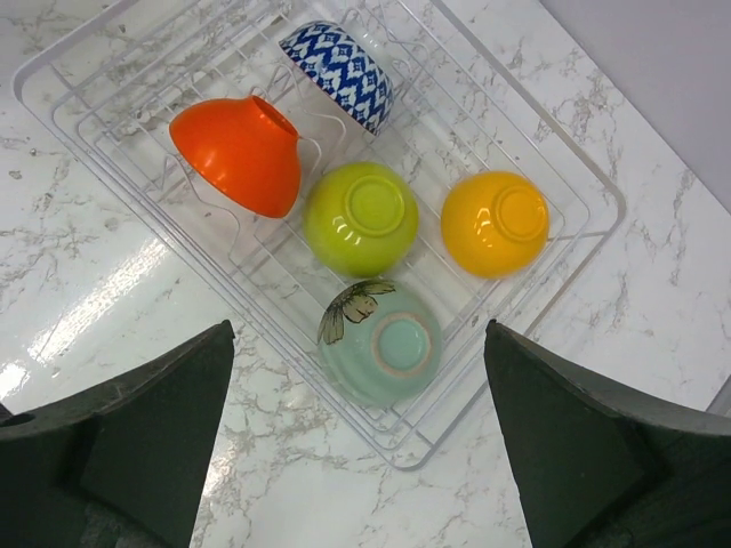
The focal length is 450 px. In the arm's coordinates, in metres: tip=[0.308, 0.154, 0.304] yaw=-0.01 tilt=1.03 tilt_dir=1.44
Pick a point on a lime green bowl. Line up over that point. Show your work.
Lime green bowl: at (361, 210)
Going straight down, the gripper lands at: (300, 342)
Gap right in the picture ≈ 0.044 m
Gap up in the picture ≈ 0.108 m
Picture right, in the arm's axes = (cos(yaw), sin(yaw)) = (cos(-0.01), sin(-0.01)) = (1.000, -0.010)
Picture up, in the arm's axes = (-sin(yaw), cos(yaw)) = (0.010, 1.000)
Move = gap right * picture right + gap up * picture up = 0.044 * (1.000, -0.010) + 0.108 * (0.010, 1.000) = (0.045, 0.108) m
Target = tip + move = (0.308, 0.154) + (0.045, 0.108) = (0.353, 0.262) m
Distance to move = sqrt(0.045^2 + 0.108^2) = 0.117 m
Lined up to begin with (within 0.02 m)? 0.117 >= 0.02, so no
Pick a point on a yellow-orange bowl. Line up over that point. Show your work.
Yellow-orange bowl: at (496, 217)
Going straight down, the gripper lands at: (300, 342)
Gap right in the picture ≈ 0.168 m
Gap up in the picture ≈ 0.110 m
Picture right, in the arm's axes = (cos(yaw), sin(yaw)) = (cos(-0.01), sin(-0.01)) = (1.000, -0.010)
Picture up, in the arm's axes = (-sin(yaw), cos(yaw)) = (0.010, 1.000)
Move = gap right * picture right + gap up * picture up = 0.168 * (1.000, -0.010) + 0.110 * (0.010, 1.000) = (0.169, 0.108) m
Target = tip + move = (0.308, 0.154) + (0.169, 0.108) = (0.477, 0.262) m
Distance to move = sqrt(0.169^2 + 0.108^2) = 0.201 m
Lined up to begin with (within 0.02 m)? 0.201 >= 0.02, so no
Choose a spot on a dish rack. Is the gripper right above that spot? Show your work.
Dish rack: at (107, 88)
Going straight down, the gripper lands at: (300, 342)
Gap right in the picture ≈ -0.188 m
Gap up in the picture ≈ 0.240 m
Picture right, in the arm's axes = (cos(yaw), sin(yaw)) = (cos(-0.01), sin(-0.01)) = (1.000, -0.010)
Picture up, in the arm's axes = (-sin(yaw), cos(yaw)) = (0.010, 1.000)
Move = gap right * picture right + gap up * picture up = -0.188 * (1.000, -0.010) + 0.240 * (0.010, 1.000) = (-0.186, 0.242) m
Target = tip + move = (0.308, 0.154) + (-0.186, 0.242) = (0.122, 0.396) m
Distance to move = sqrt((-0.186)^2 + 0.242^2) = 0.305 m
Lined up (within 0.02 m)? 0.305 >= 0.02, so no
